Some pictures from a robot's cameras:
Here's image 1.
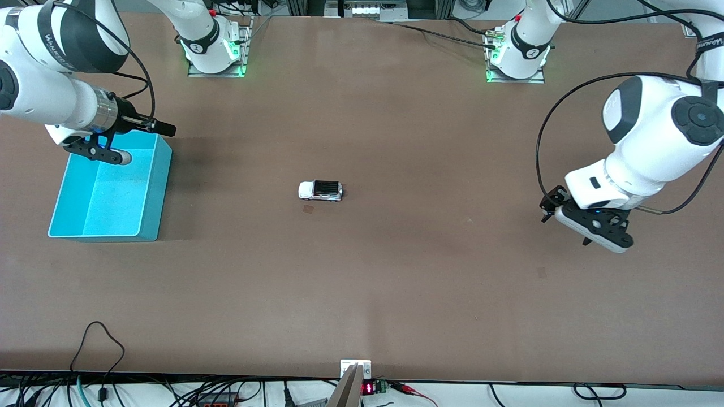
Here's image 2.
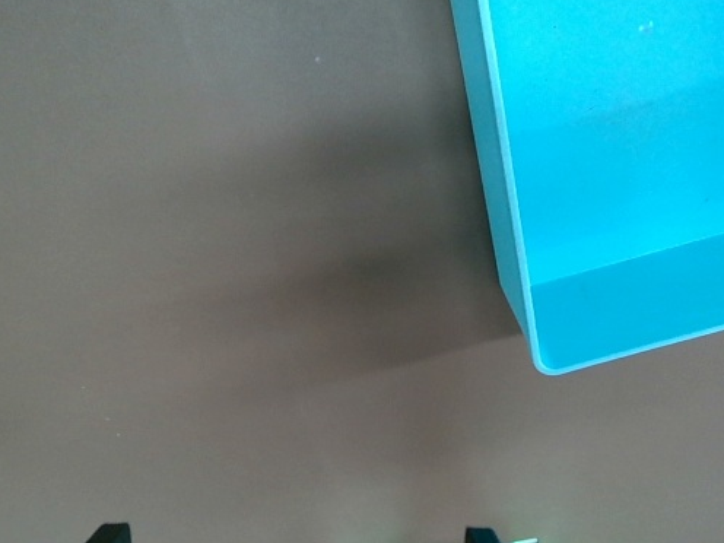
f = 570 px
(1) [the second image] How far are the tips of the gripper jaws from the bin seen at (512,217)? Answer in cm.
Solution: approximately 20.6 cm
